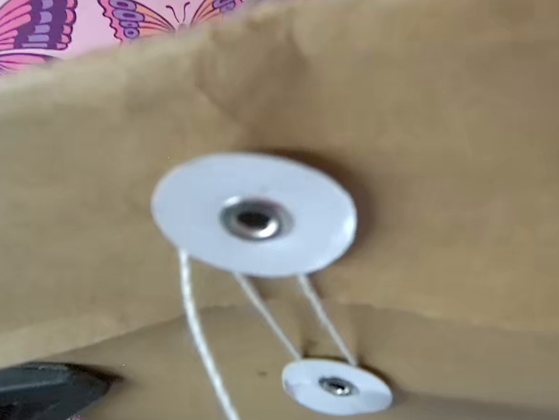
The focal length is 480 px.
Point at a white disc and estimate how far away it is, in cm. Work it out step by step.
Position in the image: (259, 215)
Opposite edges: (154, 194), (354, 234)
Size in pixels = √((354 - 154)² + (234 - 194)²) = 204 px
Physical size ≈ 2.4 cm
Distance = focal length × physical size / size in pixels = 480 × 2.4 / 204 = 5.6 cm
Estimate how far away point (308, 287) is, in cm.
7.5
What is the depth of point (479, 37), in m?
0.042
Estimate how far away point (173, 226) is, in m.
0.059
